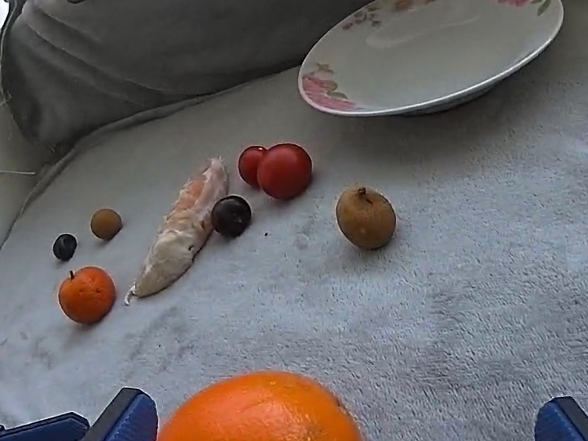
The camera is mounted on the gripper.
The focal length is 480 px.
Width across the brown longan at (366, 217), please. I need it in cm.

3.1 centimeters, roughly.

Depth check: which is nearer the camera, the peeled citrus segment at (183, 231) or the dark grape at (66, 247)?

The peeled citrus segment, it seems.

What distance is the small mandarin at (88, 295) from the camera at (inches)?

The depth is 11.3 inches.

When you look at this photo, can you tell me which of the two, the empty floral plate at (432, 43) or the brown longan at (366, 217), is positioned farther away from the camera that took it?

The empty floral plate, it's more distant.

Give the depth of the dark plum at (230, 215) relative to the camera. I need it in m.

Around 0.279 meters.

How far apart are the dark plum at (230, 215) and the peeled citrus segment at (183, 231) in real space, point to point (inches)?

About 1.2 inches.

